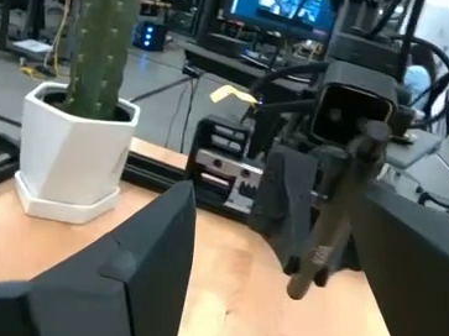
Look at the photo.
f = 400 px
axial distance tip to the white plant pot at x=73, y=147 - 12.5 inches.
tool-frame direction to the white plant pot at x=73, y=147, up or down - Down.
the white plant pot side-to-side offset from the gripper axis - Left: 7.5 inches.
